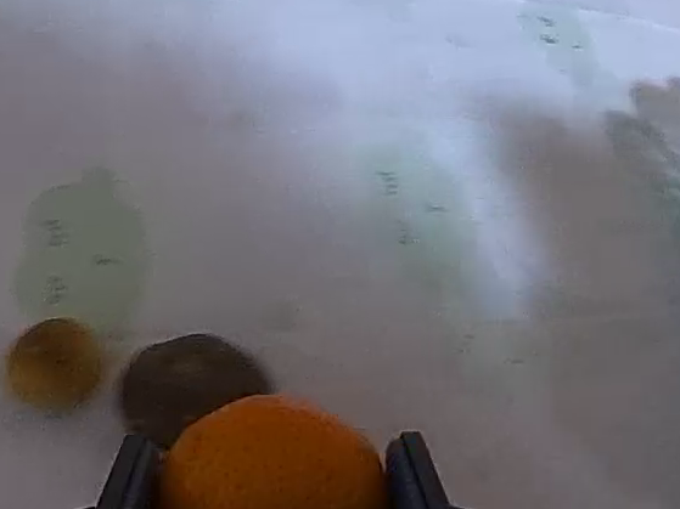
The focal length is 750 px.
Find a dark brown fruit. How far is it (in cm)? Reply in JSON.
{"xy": [181, 380], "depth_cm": 19.3}
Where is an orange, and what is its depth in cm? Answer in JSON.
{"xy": [269, 490], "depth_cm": 10.6}
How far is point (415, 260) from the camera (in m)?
0.263
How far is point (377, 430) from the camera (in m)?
0.225
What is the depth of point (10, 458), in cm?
19.7
